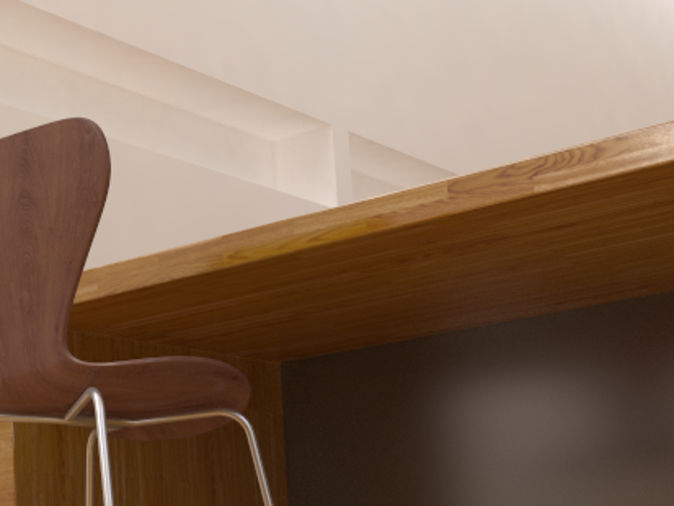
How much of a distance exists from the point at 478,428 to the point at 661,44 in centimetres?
458

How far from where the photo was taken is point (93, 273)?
2.20m

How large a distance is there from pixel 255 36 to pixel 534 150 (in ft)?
5.60

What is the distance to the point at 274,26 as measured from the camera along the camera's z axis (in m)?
4.17

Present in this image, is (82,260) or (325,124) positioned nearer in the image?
(82,260)

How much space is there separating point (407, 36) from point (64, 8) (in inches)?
64.2

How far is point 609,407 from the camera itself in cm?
247

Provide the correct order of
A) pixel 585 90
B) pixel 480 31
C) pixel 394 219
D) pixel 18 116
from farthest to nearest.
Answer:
pixel 585 90, pixel 480 31, pixel 18 116, pixel 394 219

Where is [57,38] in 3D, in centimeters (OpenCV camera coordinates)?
(-68, -52, 354)

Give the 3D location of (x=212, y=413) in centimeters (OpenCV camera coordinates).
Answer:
(-17, 22, 196)

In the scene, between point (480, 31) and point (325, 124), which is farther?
point (480, 31)

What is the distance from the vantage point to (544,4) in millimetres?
5787

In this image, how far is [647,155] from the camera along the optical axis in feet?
5.63

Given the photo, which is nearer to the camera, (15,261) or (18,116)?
(15,261)

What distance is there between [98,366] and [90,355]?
0.69 m

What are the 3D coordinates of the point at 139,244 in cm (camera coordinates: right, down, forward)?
(-48, -2, 349)

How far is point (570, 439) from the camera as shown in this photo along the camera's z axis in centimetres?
250

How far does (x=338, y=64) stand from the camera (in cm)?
442

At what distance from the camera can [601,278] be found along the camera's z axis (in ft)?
7.54

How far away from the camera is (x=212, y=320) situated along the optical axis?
2.41 meters

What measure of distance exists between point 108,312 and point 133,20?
4.97 ft

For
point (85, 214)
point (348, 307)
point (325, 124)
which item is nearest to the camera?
point (85, 214)

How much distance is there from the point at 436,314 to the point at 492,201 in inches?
27.3
